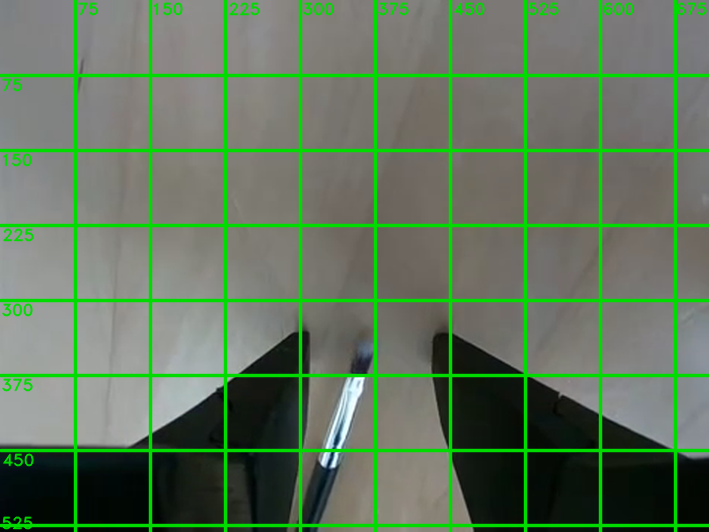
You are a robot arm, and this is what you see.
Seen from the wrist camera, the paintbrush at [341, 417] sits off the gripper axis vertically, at 1.8 cm down.
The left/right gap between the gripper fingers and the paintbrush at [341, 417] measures 0.6 cm to the left.
